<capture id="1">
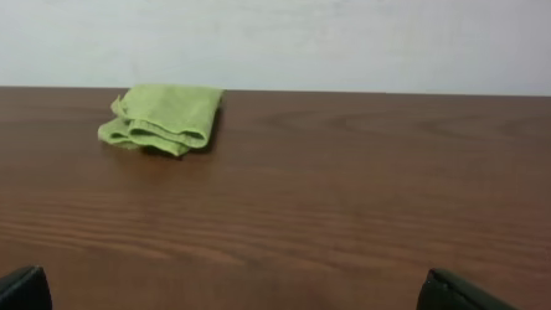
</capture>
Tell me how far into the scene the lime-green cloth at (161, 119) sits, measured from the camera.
456 millimeters.
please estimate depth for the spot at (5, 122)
532 millimeters.
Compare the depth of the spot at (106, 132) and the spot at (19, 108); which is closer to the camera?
The spot at (106, 132).
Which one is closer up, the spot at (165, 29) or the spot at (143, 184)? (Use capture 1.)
The spot at (143, 184).
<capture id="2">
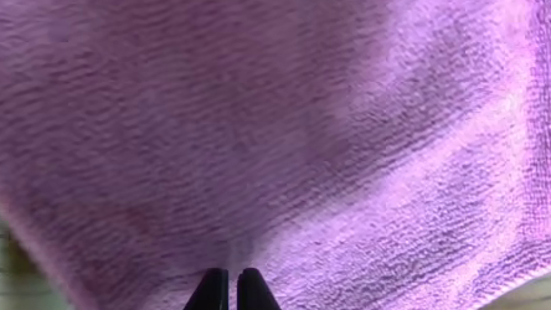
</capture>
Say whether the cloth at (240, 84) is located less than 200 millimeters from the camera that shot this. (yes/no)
Yes.
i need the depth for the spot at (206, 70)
88 millimeters.
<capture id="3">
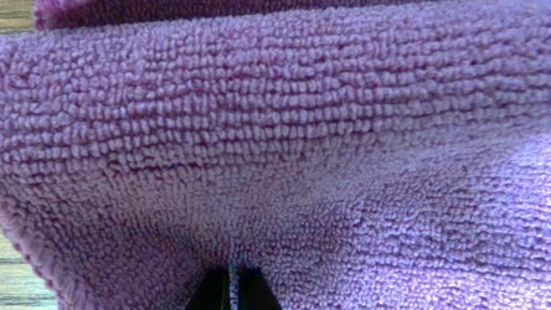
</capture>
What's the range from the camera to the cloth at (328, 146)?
59 millimeters.
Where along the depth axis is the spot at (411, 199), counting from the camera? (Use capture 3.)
82 millimeters.
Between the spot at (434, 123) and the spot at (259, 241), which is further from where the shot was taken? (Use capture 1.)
The spot at (434, 123).
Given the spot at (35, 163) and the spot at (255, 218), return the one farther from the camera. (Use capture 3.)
The spot at (255, 218).
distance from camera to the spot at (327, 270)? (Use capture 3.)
87 millimeters.
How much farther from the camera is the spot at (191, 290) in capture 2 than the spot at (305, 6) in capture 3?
22 millimeters.
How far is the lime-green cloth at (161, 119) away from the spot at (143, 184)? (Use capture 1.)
83 millimeters.
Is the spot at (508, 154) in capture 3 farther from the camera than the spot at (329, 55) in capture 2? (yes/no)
No.
